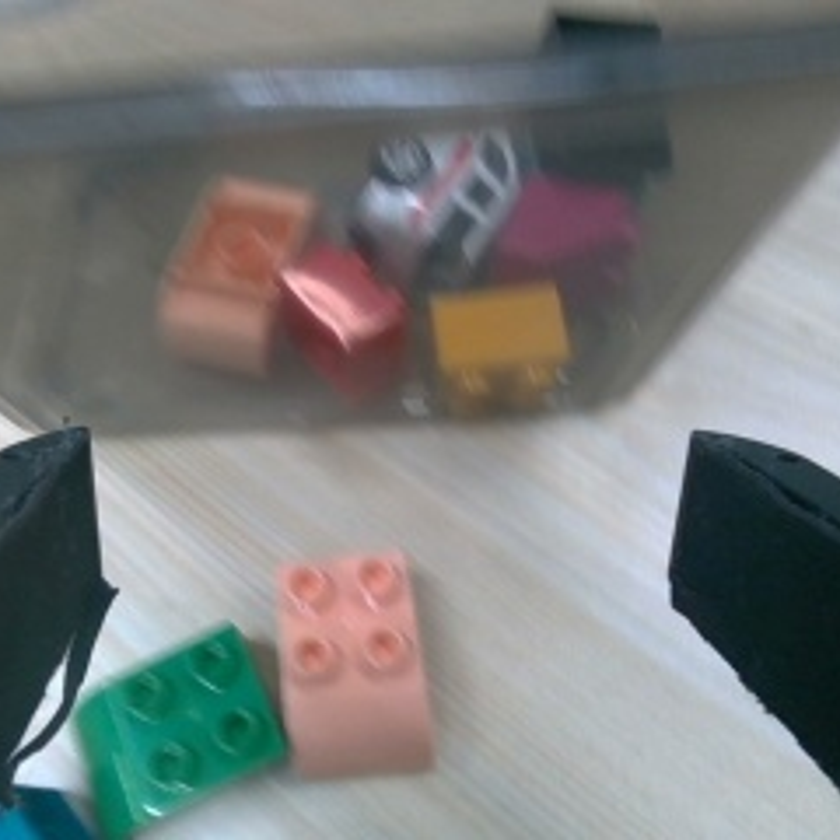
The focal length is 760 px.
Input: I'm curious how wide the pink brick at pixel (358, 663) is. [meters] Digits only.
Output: 0.031
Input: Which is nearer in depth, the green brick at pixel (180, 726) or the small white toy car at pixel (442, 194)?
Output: small white toy car
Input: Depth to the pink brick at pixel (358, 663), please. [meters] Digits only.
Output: 0.170
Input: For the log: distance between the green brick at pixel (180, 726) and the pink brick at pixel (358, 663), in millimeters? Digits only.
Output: 42
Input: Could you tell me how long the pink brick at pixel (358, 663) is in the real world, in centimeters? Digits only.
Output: 4.8
